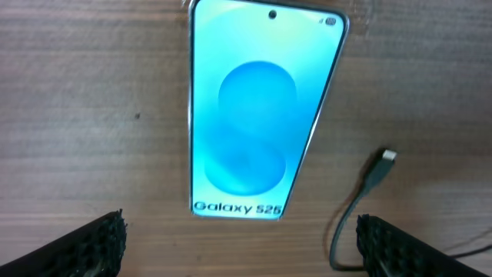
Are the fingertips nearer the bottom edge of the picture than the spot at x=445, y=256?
no
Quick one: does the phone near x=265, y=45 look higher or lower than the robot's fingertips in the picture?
higher
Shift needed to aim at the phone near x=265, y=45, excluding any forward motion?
10mm to the right; 61mm up
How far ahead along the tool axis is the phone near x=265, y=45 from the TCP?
approximately 51mm
